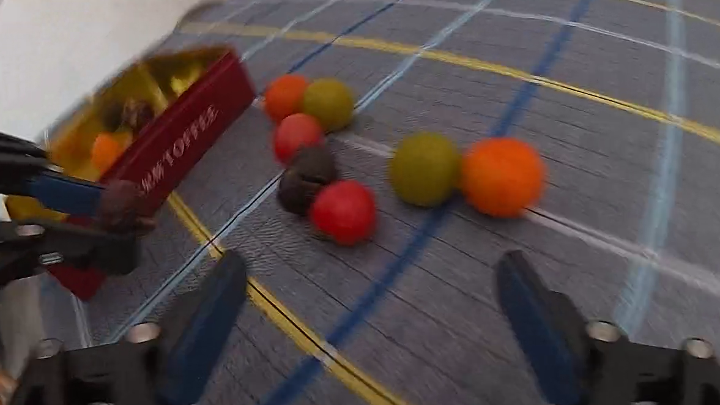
For the red fruit located at (344, 208), the width is 3.1 centimeters.
Seen from the camera, the large orange located at (501, 170) lies at a depth of 15.8 centimeters.
